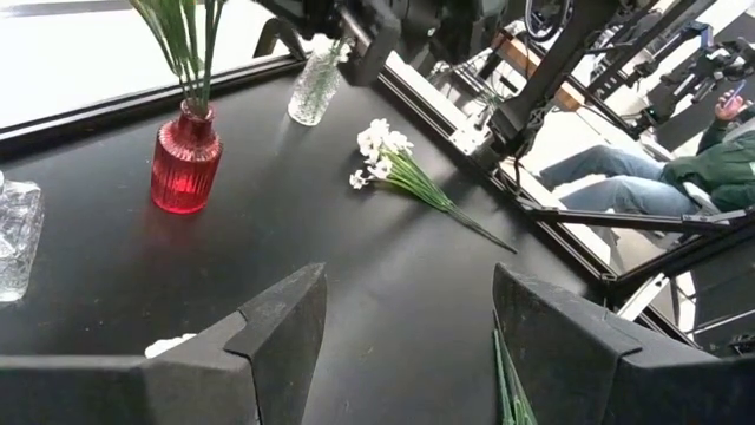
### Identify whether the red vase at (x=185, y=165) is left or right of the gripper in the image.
For the red vase at (x=185, y=165), it's left.

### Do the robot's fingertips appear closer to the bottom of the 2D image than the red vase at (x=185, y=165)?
Yes.

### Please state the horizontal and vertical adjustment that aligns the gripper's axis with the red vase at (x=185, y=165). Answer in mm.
It's 198 mm to the left and 24 mm down.

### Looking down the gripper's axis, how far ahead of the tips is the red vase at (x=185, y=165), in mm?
About 264 mm, forward only.

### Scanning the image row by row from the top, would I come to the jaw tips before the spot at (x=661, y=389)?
Yes.

